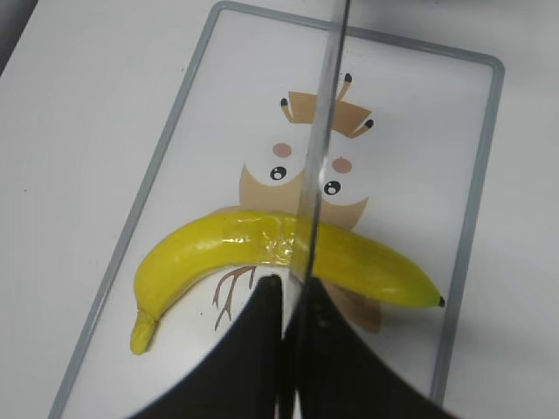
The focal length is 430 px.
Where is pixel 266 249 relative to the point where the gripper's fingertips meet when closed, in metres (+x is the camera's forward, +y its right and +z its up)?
(0.127, -0.011, 0.002)

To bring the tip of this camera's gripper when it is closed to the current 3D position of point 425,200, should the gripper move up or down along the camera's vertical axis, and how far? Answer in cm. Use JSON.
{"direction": "up", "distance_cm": 3.1}

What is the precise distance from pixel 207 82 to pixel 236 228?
11.9 cm

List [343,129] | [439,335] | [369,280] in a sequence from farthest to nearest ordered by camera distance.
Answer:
[343,129], [439,335], [369,280]

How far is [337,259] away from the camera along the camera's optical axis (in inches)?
9.65

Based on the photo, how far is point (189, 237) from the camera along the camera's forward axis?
0.831 ft

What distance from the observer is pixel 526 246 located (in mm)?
272

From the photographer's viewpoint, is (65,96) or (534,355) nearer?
(534,355)

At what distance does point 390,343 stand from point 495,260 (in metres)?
0.084

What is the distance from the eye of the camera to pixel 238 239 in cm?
25.0

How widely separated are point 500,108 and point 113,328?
0.967 ft

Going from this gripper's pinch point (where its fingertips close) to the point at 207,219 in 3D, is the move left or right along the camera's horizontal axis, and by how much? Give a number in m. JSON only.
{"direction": "left", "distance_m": 0.047}

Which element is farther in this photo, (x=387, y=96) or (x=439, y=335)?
(x=387, y=96)

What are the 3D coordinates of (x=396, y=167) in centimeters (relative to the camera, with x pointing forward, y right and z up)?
(28.6, 7.7, 2.0)

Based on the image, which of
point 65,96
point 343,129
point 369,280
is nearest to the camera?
point 369,280

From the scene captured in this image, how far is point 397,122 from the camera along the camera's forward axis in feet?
0.960

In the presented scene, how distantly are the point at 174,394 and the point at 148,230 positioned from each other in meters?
0.237

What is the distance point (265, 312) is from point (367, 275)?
0.157 m

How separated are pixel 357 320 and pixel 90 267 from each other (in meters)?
0.180

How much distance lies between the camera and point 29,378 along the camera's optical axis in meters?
0.280

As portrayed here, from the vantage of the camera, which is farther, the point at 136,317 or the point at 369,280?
the point at 136,317

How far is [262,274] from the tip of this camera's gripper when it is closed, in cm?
15.8

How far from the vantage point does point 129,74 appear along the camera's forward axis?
12.60 inches

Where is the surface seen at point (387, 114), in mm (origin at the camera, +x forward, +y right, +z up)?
(294, 73, 57)

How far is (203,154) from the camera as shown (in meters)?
0.298

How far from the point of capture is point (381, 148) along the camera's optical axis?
0.950ft

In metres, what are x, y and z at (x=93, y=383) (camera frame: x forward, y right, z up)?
(0.273, -0.119, -0.117)
